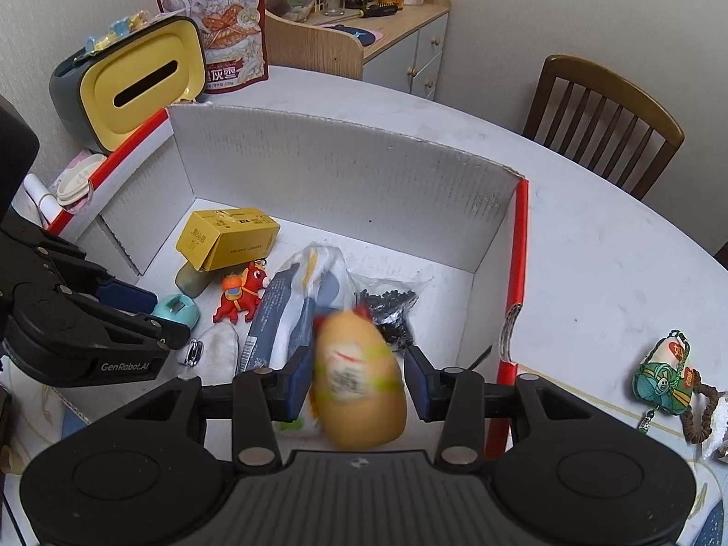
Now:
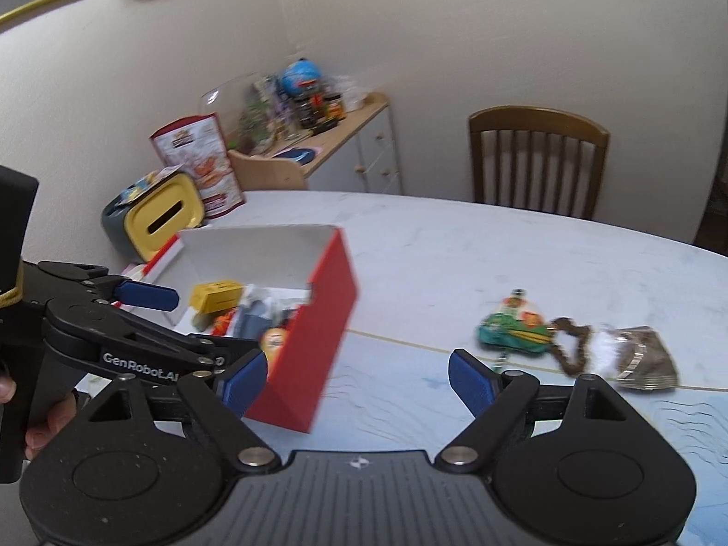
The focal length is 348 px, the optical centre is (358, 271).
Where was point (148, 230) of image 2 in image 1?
[116, 101]
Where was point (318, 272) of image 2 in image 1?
[521, 276]
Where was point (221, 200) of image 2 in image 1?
[234, 69]
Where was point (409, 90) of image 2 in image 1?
[479, 4]
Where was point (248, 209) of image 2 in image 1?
[271, 89]
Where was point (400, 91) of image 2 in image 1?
[469, 2]
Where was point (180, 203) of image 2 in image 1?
[174, 63]
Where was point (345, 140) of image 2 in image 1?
[408, 33]
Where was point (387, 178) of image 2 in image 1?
[427, 90]
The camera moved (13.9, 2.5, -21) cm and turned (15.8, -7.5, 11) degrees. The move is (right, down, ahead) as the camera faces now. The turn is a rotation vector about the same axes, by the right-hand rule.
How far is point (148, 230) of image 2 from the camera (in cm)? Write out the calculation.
Match in image 1: (116, 101)
Lens distortion: too large to triangulate
Depth ~ 57.0 cm
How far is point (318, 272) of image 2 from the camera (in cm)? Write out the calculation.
Match in image 1: (521, 276)
Lens distortion: too large to triangulate
Depth ~ 34.6 cm
